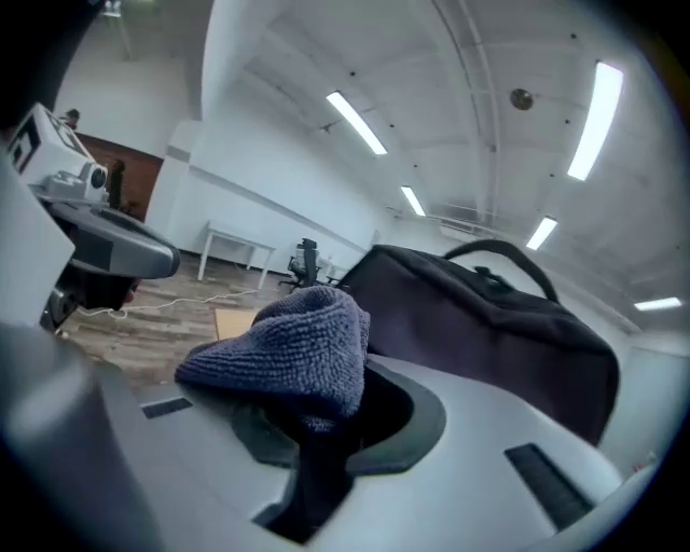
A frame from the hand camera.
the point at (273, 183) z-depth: 2.76 metres.
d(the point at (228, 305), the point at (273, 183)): 2.35 metres.
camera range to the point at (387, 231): 5.51 metres.
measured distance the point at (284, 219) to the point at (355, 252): 2.42 metres.
